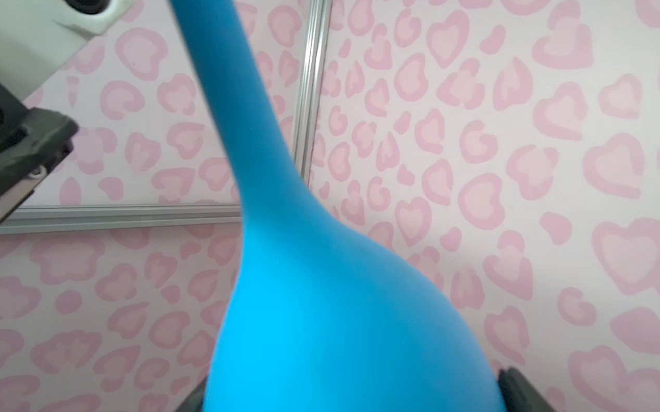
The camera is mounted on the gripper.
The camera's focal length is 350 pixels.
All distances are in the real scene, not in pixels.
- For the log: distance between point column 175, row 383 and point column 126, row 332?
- 153 mm
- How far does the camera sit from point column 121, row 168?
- 591 mm
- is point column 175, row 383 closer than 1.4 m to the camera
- yep
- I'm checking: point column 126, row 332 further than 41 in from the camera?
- nope
